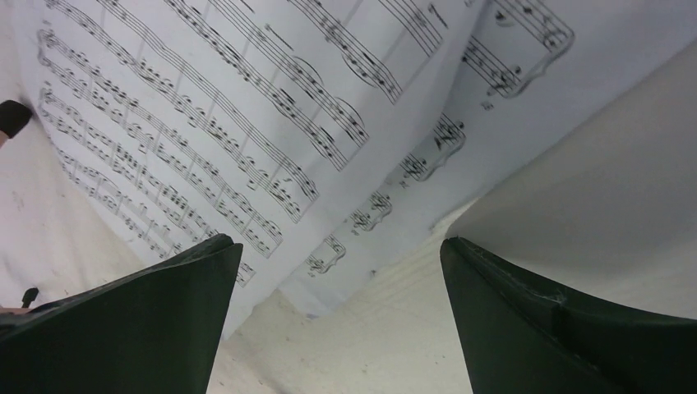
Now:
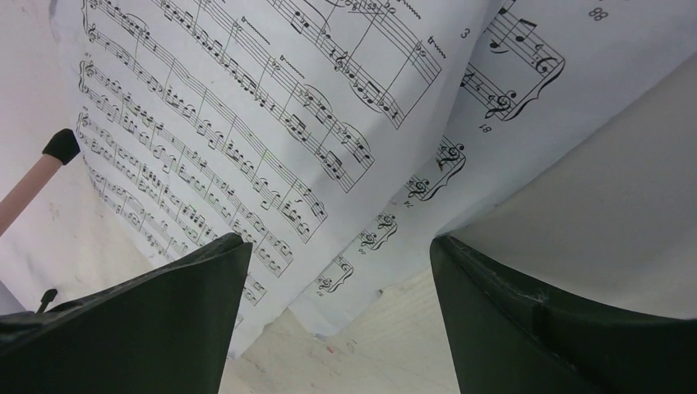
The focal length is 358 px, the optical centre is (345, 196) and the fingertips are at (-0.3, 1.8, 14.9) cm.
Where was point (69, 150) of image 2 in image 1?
[16, 122]
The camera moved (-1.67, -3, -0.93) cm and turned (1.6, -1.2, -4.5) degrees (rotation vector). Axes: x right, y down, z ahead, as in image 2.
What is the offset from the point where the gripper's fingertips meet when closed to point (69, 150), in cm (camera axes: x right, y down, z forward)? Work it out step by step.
Match in image 1: (16, 122)
Lens distortion: small
Without the rotation = (16, 122) rotated by (-1.6, 1.2, 4.5) degrees = (38, 109)
Shift in y = 109 − 150 = -41 px
Pixels from centre = 109 − 196 = -87 px
Depth = (focal length × move down − pixels from centre × move ahead) / shift = (358 × (-3) − (-87) × (-0.93)) / (-41) = (-1074 − 80.91) / (-41) = -1154.91 / (-41) = 28.2 cm
Right of the camera ≈ -22.2 cm
Down from the camera ≈ -3.6 cm
From the fingertips = (right, down, depth) − fingertips = (-22.2, -3.6, 28.2) − (-0.3, 1.8, 14.9) = (-21.9, -5.4, 13.3) cm
Between the fingers? no
